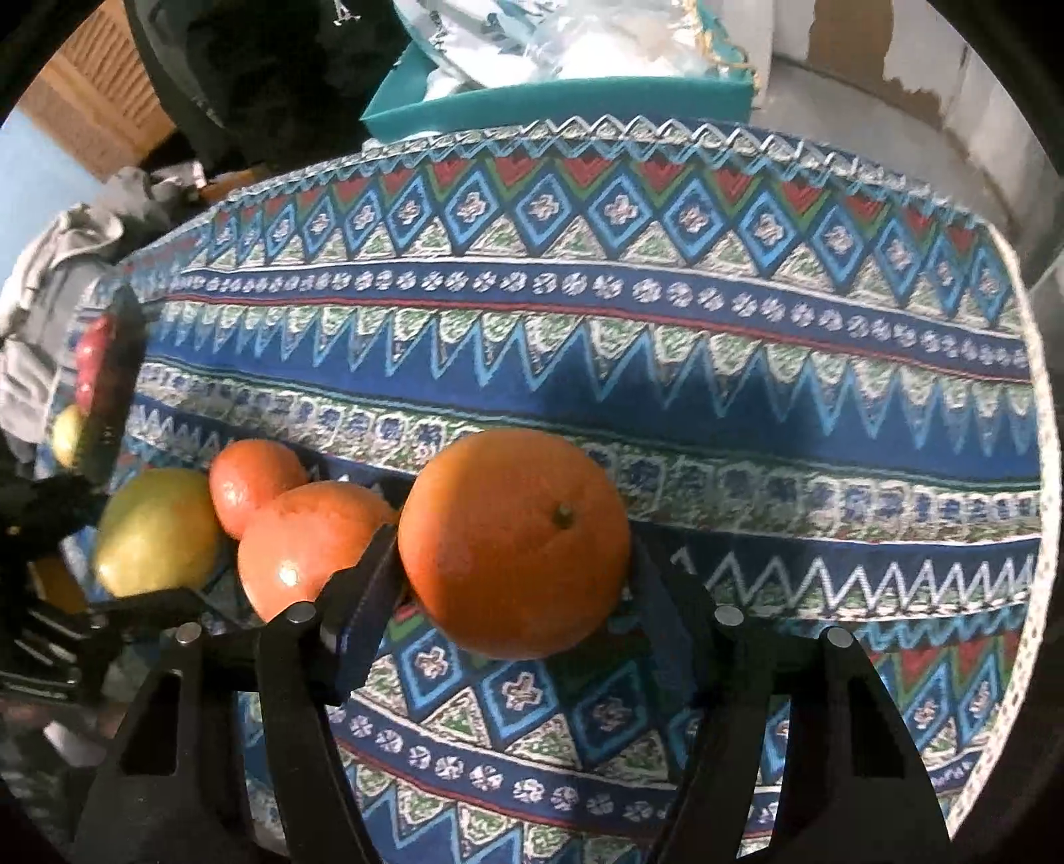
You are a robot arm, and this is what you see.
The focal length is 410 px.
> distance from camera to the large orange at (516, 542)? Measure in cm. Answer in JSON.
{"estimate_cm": 9.0}
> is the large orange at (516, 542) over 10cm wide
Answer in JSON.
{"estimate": false}
